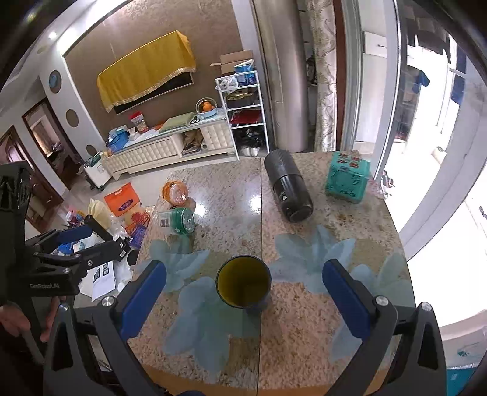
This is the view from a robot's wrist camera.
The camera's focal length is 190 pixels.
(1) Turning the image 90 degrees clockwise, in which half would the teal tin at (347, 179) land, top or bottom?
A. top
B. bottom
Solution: B.
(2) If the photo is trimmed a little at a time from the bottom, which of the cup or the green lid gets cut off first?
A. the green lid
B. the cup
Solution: B.
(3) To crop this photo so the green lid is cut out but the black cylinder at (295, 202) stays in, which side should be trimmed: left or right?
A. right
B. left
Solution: B.
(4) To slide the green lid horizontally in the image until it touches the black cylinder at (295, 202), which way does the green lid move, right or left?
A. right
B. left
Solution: A.
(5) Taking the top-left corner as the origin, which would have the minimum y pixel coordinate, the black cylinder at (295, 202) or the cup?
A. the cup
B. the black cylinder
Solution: B.
